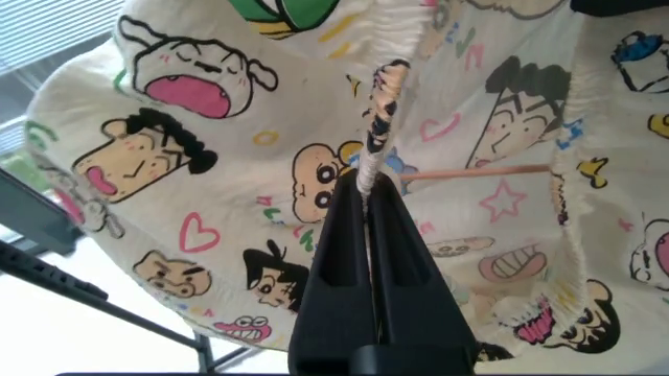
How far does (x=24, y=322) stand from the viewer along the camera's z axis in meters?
1.14

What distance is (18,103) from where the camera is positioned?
3.188 feet

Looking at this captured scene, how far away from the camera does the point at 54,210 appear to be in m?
1.23

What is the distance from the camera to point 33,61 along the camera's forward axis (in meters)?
0.92

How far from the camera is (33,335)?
111.7 cm

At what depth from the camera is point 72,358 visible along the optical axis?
1064 millimetres

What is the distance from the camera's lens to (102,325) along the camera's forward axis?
1102 mm
